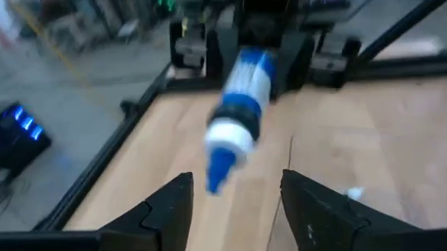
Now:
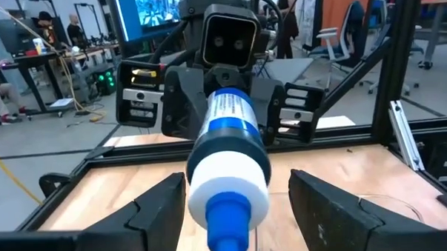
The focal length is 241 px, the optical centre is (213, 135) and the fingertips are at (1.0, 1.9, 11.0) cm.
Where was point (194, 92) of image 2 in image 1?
[229, 47]
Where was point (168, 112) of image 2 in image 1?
[210, 64]
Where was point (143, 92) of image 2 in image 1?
[191, 48]
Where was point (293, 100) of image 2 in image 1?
[330, 47]
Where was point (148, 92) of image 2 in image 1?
[195, 48]
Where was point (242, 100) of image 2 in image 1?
[256, 68]
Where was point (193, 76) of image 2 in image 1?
[228, 35]
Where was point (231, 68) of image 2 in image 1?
[267, 20]
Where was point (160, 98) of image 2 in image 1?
[205, 51]
